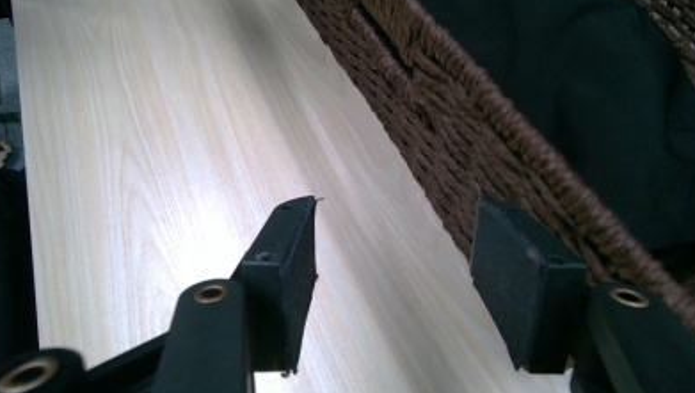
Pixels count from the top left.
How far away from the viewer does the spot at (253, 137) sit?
289mm
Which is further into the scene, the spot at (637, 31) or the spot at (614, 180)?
the spot at (637, 31)
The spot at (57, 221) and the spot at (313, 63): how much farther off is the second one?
62mm
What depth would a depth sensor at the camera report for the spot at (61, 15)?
371mm
